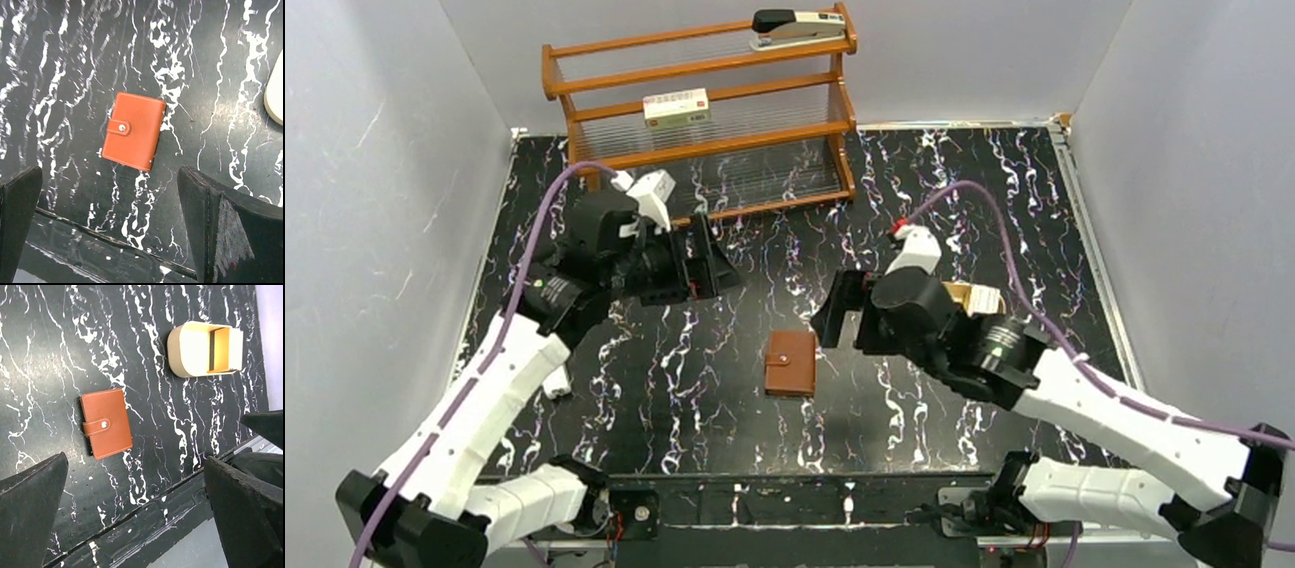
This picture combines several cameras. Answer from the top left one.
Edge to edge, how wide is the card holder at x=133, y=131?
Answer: Around 0.080 metres
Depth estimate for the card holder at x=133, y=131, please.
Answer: Around 0.341 metres
